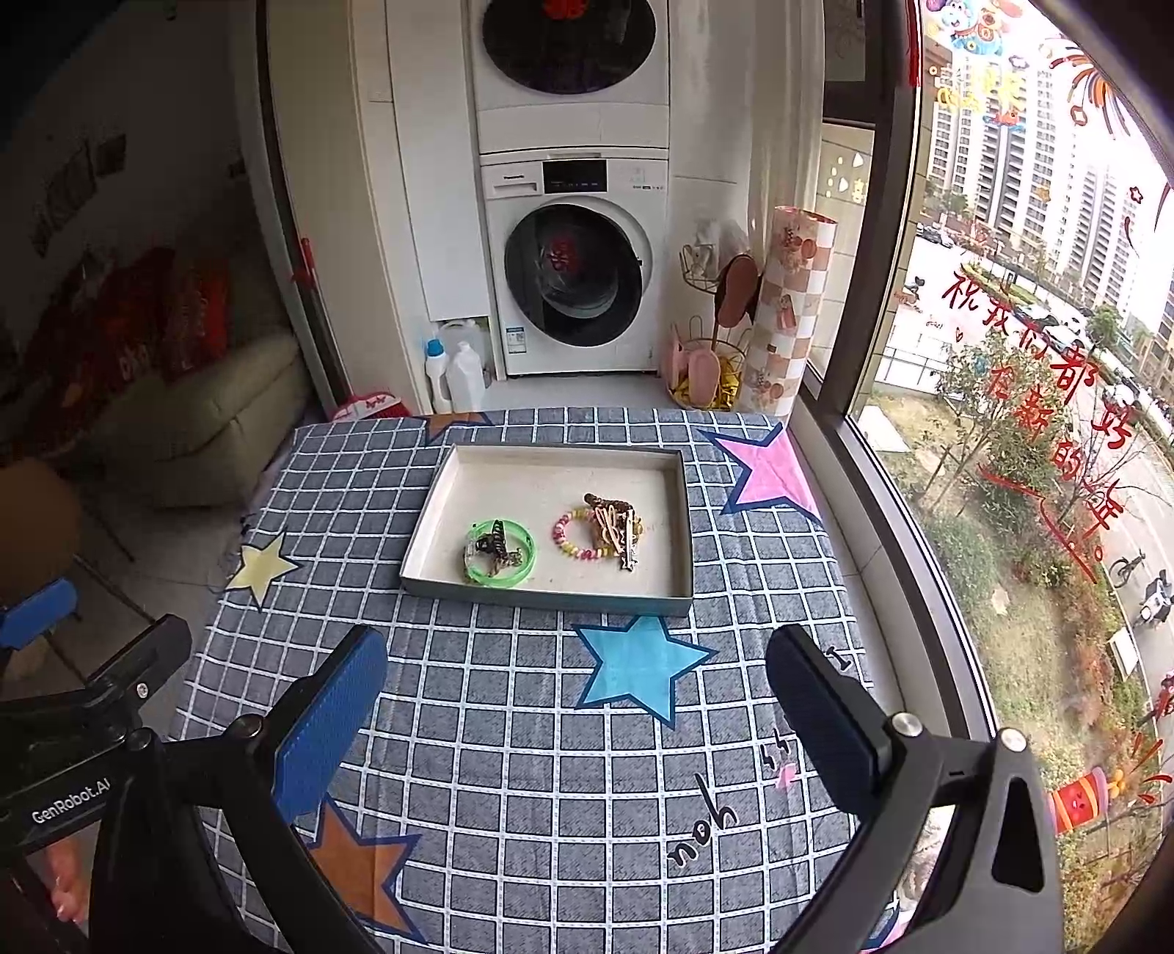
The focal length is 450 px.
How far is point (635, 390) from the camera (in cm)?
163.8
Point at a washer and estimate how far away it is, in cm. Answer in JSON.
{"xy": [577, 230], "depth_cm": 115.7}
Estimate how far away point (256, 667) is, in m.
0.380
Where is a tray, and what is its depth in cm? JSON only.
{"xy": [532, 485], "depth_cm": 54.7}
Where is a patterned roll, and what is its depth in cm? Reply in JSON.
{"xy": [789, 299], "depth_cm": 95.6}
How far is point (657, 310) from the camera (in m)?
1.475
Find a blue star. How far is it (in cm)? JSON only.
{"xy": [642, 660], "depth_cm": 39.3}
